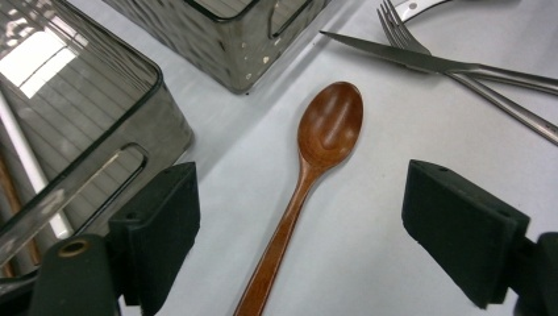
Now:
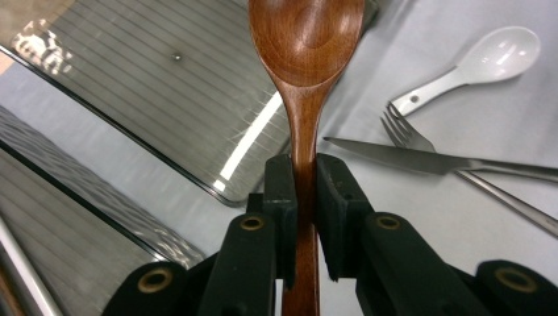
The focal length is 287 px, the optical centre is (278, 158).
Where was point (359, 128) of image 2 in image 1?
[357, 32]
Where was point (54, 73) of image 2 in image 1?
out of view
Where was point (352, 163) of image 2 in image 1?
[347, 62]
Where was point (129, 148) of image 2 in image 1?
[129, 33]
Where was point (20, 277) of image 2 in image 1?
[5, 134]
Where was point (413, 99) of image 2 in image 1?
[412, 6]
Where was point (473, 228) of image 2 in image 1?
[469, 129]
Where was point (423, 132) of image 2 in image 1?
[420, 40]
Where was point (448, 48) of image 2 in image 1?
out of view
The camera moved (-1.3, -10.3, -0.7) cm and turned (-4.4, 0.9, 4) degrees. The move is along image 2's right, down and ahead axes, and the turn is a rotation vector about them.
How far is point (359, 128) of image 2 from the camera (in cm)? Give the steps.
Match in image 1: (357, 32)
Lens distortion: small
With the camera's turn undone = (357, 32) rotated by (4.4, -0.9, -4) degrees = (345, 0)
Disparity in y = 0 − 128 = -128 px
Pixels from centre = 0 − 158 = -158 px
Depth = (focal length × move down − pixels from centre × move ahead) / disparity = (287 × (-10.3) − (-158) × (-0.7)) / (-128) = (-2956.1 − 110.6) / (-128) = -3066.7 / (-128) = 24.0 cm
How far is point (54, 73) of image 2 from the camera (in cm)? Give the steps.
Match in image 1: out of view, so can't triangulate
Depth by eye ≈ 24.0 cm
